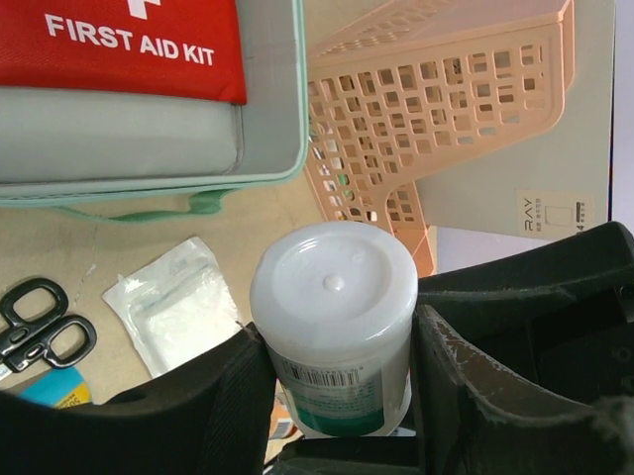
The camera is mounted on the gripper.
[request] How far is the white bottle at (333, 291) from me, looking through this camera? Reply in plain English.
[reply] That's 10.9 centimetres.
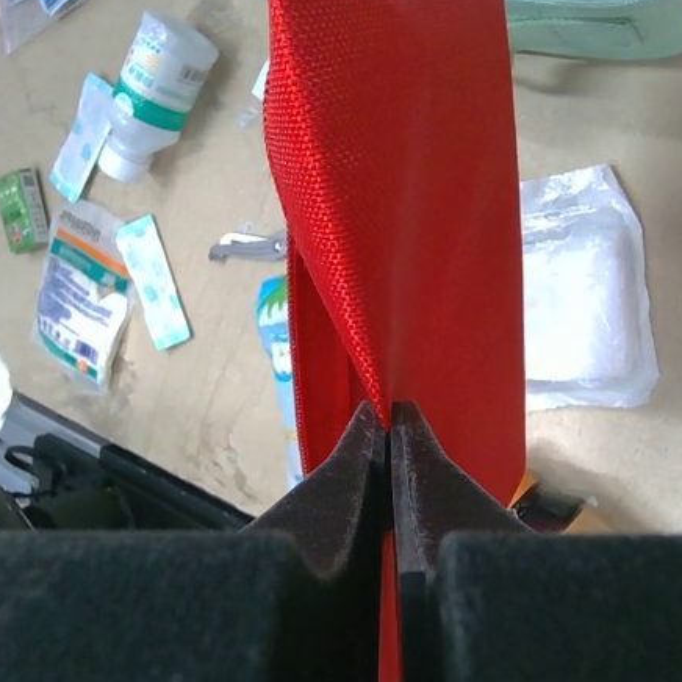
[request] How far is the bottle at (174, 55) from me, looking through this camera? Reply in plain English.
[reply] That's 38.1 centimetres.
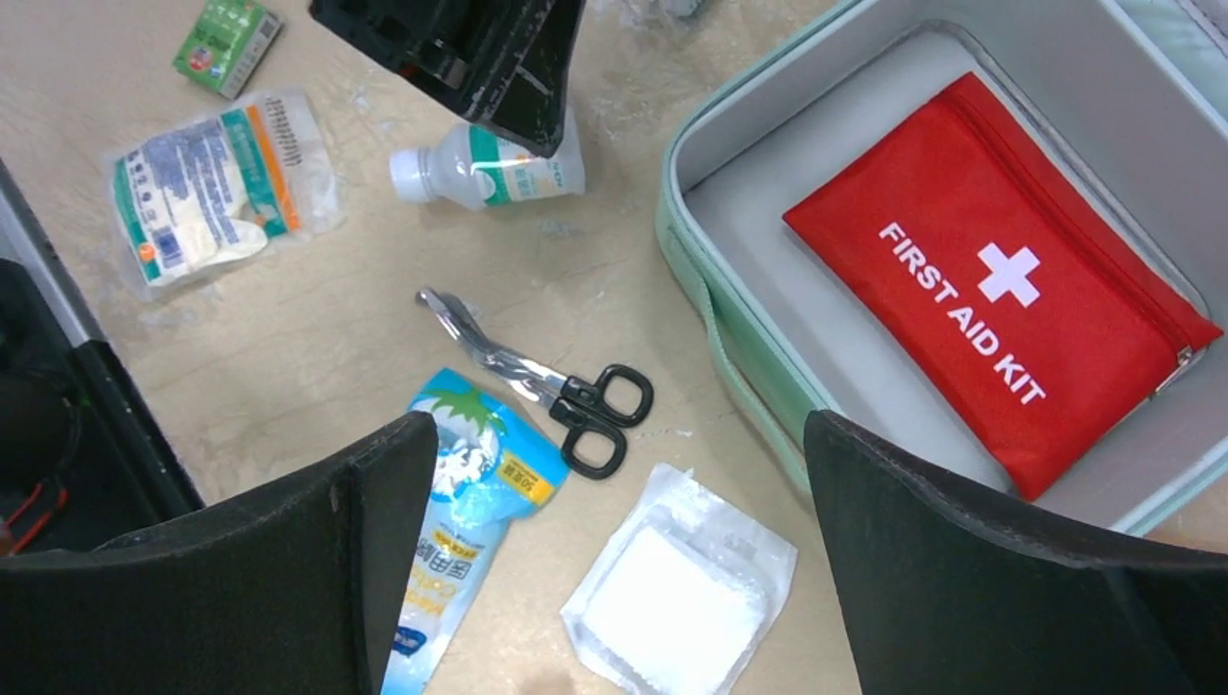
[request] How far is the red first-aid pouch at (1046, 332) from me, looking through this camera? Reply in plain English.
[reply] That's 31.7 centimetres.
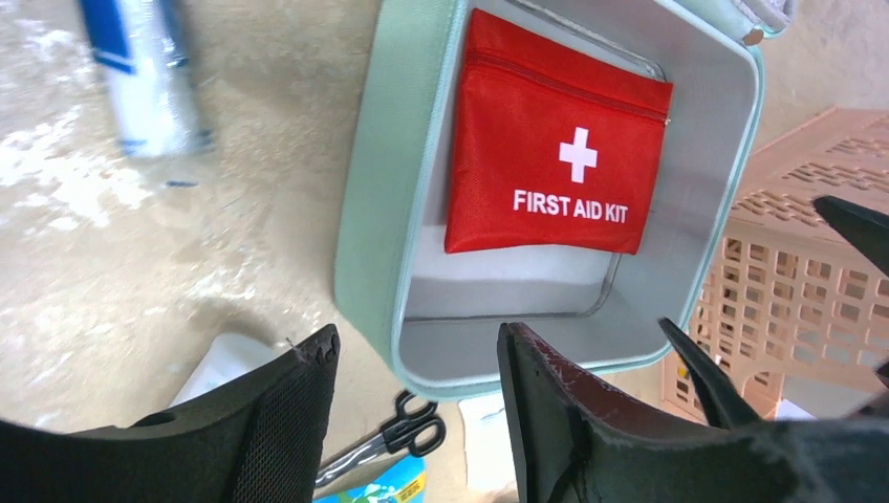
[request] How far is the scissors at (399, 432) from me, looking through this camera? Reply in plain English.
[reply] That's 32.7 centimetres.
